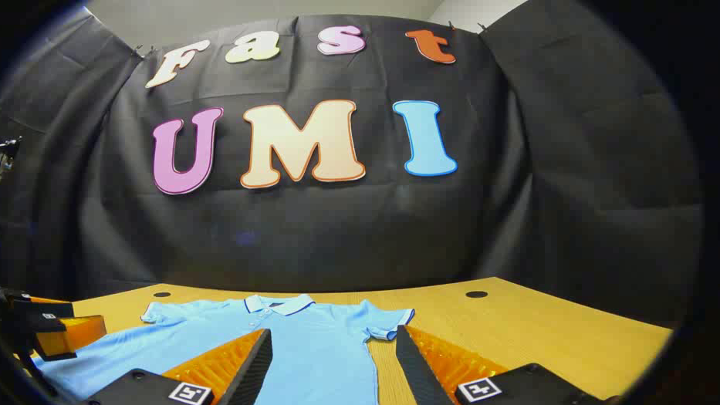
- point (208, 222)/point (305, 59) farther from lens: point (305, 59)
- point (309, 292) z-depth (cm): 66.0
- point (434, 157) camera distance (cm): 71.9
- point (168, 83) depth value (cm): 66.2
